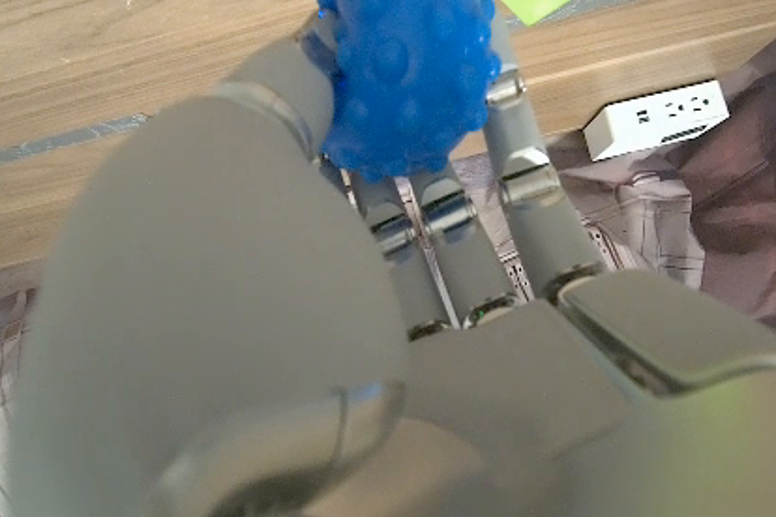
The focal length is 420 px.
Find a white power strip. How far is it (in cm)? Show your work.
Position in the image: (647, 122)
Endpoints: (650, 96), (661, 146)
Apparent size = √((661 - 650)² + (146 - 96)²) = 51 px
True size ≈ 6.2 cm
Depth = focal length · true size / apparent size = 420 · 6.2 / 51 = 51.1 cm
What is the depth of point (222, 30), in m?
0.256
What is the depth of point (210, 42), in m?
0.262
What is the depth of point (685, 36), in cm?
38.5
